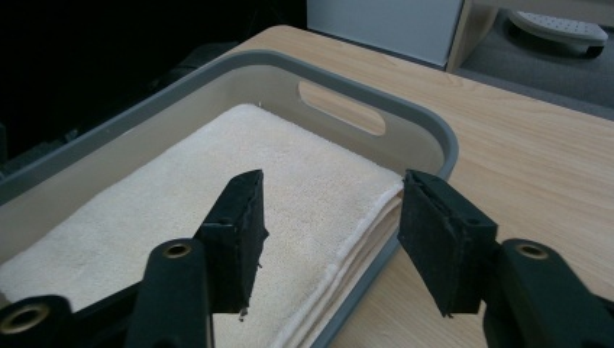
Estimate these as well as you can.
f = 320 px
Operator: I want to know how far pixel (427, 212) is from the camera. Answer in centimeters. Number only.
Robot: 8.5
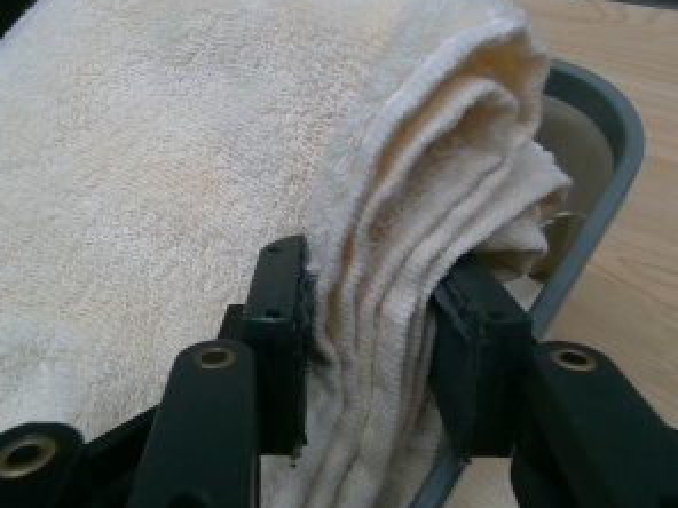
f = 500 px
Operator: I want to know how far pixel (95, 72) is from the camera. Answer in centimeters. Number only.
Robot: 12.6
